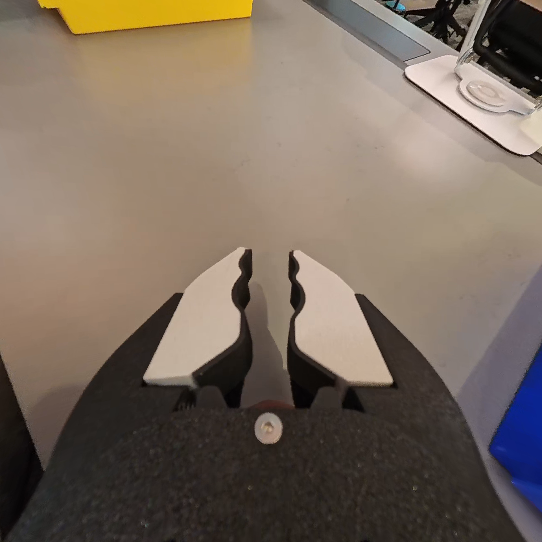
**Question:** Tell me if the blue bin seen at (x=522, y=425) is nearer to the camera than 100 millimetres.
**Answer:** No.

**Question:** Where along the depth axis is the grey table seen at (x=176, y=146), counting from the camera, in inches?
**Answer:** The grey table seen at (x=176, y=146) is at a depth of 9.1 inches.

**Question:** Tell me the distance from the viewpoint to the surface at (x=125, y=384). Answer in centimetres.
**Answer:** The estimated depth of the surface at (x=125, y=384) from the camera is 6.0 centimetres.

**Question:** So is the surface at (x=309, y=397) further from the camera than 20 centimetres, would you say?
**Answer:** No.

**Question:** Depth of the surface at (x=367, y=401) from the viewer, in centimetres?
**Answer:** In this image, the depth of the surface at (x=367, y=401) is roughly 5.8 centimetres.

